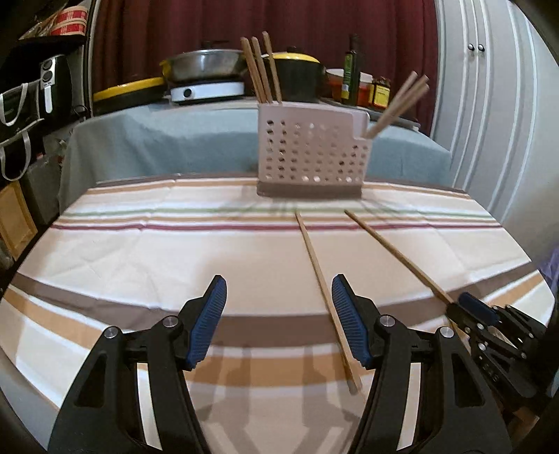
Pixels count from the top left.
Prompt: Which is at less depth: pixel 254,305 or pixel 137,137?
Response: Pixel 254,305

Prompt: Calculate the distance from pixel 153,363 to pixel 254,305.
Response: 13.8 centimetres

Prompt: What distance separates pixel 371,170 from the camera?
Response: 54.5 centimetres

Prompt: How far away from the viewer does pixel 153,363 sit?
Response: 4.8 centimetres

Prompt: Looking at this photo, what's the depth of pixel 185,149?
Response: 48.7 centimetres

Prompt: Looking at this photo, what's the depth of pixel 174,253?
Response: 22.7 centimetres

